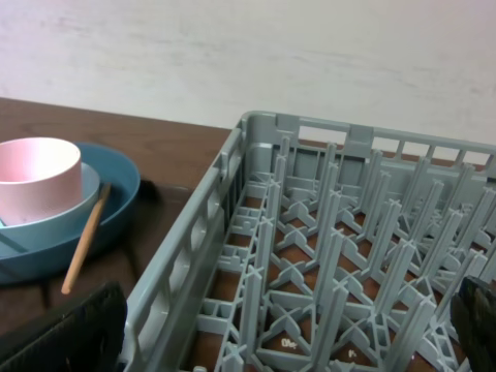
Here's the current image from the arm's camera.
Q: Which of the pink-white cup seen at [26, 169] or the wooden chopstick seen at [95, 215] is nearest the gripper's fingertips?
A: The wooden chopstick is nearer.
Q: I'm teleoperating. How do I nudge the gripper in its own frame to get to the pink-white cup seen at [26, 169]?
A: It's 23.2 cm left, 4.1 cm down and 20.2 cm forward.
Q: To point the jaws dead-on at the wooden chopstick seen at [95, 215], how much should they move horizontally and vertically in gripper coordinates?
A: It's 16.2 cm left and 7.1 cm down.
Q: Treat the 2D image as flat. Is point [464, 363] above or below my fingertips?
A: Point [464, 363] appears below the fingertips in the 2D image.
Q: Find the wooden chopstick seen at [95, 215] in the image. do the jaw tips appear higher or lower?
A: In the image, the jaw tips appear lower than the wooden chopstick seen at [95, 215].
